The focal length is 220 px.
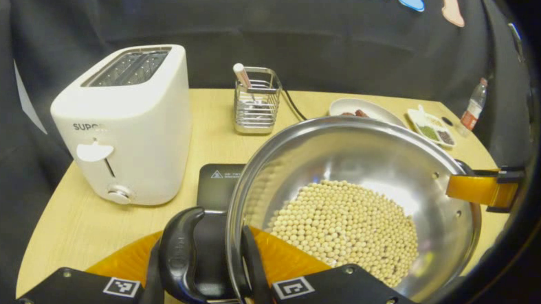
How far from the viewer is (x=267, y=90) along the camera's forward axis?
0.368 meters

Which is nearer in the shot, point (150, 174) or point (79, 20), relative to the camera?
point (150, 174)

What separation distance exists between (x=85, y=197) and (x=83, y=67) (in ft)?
1.445

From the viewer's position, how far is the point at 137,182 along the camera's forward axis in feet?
0.670

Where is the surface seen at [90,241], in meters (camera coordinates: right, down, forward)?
(-0.203, 0.140, 0.181)

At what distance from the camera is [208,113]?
1.502ft

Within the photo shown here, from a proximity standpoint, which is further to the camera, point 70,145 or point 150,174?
point 150,174

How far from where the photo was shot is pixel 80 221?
19.3 centimetres

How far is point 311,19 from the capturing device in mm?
489

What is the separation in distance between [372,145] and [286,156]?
0.131m

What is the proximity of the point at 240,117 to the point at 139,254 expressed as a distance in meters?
0.342

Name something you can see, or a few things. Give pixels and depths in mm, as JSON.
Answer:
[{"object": "dark handle", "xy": [185, 262], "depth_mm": 99}, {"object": "dark induction cooktop", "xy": [220, 183], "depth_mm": 252}]

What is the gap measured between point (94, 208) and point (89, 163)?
10.5 cm

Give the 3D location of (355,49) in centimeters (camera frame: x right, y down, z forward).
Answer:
(28.9, -33.9, 58.3)

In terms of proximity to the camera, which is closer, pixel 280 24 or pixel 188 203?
pixel 188 203

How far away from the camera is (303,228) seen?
0.217 metres

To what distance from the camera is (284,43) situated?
20.63 inches

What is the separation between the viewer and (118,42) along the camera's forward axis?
0.382 metres
